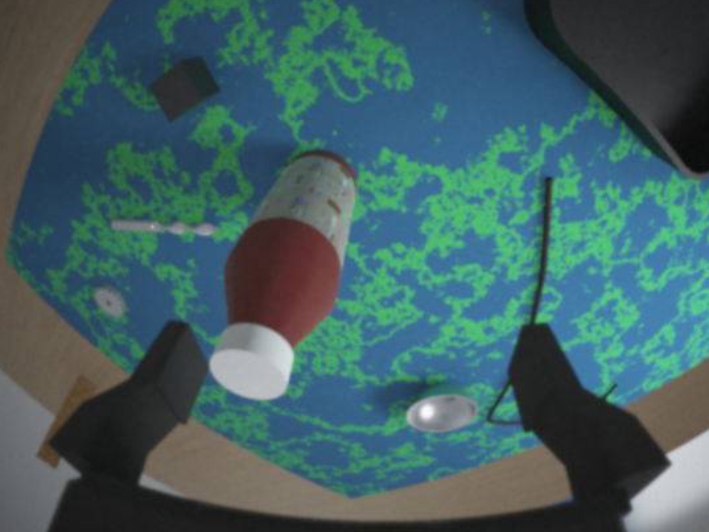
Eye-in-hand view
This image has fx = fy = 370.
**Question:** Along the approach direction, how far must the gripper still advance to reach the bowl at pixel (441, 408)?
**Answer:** That'd be 7.4 inches.

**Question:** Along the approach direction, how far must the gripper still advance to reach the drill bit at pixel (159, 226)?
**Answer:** That'd be 7.1 inches.

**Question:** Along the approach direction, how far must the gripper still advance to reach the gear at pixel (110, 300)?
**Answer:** That'd be 7.3 inches.

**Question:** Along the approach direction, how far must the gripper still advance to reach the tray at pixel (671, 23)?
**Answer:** That'd be 6.9 inches.

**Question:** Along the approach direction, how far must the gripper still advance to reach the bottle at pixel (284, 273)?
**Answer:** That'd be 2.0 inches.

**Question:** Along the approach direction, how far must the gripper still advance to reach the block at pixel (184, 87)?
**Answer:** That'd be 6.0 inches.

